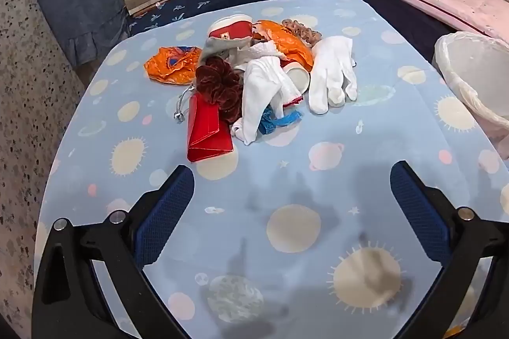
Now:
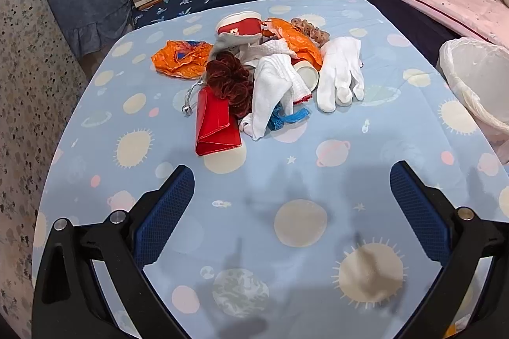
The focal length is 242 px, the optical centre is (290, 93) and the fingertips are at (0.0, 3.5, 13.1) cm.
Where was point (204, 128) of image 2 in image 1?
[194, 135]
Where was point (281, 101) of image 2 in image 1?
[271, 104]
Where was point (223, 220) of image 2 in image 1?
[218, 226]
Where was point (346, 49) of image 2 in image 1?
[338, 49]
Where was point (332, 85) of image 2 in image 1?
[324, 86]
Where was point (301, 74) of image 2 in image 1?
[291, 76]
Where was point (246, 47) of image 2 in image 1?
[235, 51]
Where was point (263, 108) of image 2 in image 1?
[253, 112]
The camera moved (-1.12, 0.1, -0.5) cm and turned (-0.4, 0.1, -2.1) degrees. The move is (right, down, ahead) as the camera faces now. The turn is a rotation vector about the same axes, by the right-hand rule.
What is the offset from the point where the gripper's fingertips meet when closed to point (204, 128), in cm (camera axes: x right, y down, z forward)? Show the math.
Same point in image 1: (194, 135)
Lens distortion: too large to triangulate
Depth by eye ≈ 25.3 cm
Right of the camera ≈ -9.5 cm
Down from the camera ≈ 3.9 cm
From the fingertips = (right, down, depth) − fingertips = (-9.5, 3.9, 25.3) − (0.0, 3.5, 13.1) = (-9.5, 0.4, 12.2) cm
Between the fingers? no
